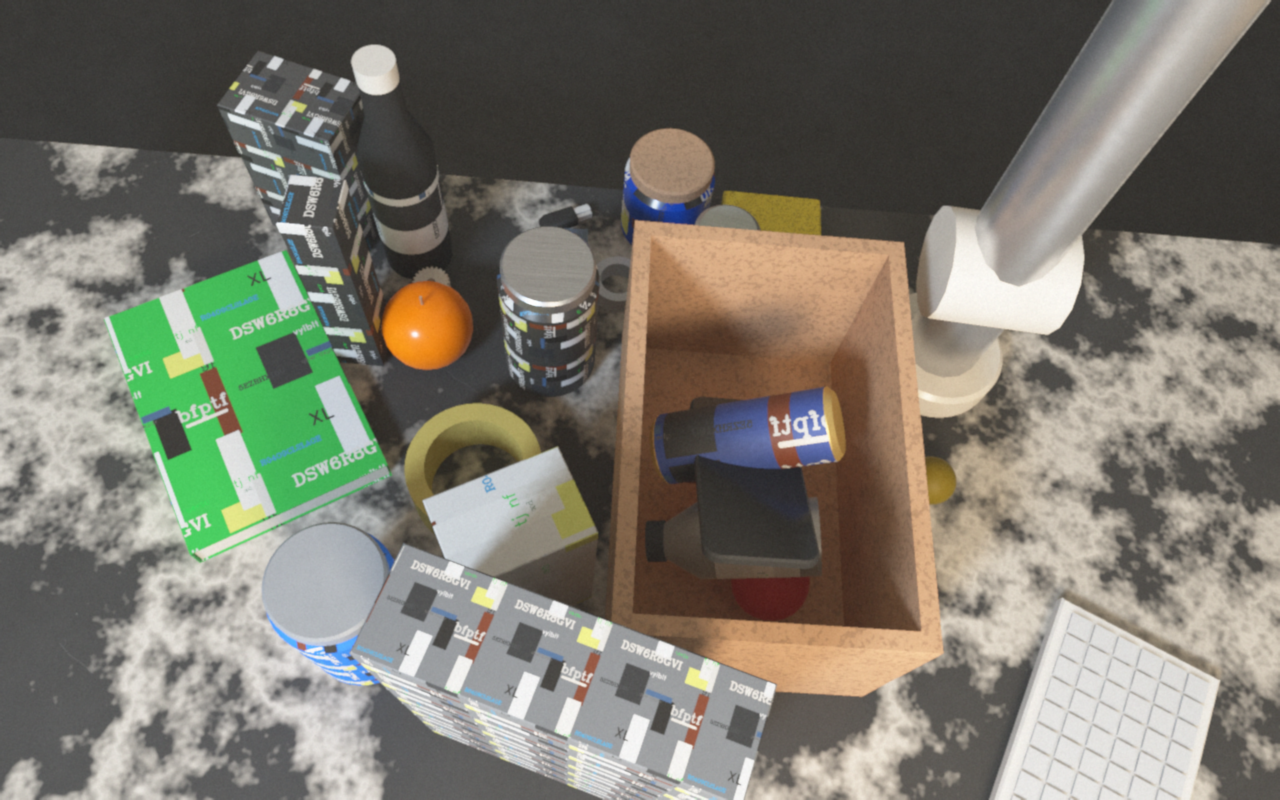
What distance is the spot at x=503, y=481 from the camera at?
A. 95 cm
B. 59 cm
B. 59 cm
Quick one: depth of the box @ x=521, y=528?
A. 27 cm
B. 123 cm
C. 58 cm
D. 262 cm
C. 58 cm
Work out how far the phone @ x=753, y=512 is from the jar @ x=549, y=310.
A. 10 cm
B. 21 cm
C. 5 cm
B. 21 cm
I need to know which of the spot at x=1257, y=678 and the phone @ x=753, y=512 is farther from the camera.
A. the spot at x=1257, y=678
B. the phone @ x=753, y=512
A. the spot at x=1257, y=678
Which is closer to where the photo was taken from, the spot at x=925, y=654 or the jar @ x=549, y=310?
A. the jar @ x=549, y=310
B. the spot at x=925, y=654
B. the spot at x=925, y=654
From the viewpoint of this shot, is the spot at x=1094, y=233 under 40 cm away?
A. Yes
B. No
B. No
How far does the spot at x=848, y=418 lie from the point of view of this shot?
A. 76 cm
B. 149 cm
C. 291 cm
A. 76 cm
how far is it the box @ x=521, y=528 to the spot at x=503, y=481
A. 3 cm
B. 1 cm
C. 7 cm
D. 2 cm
A. 3 cm
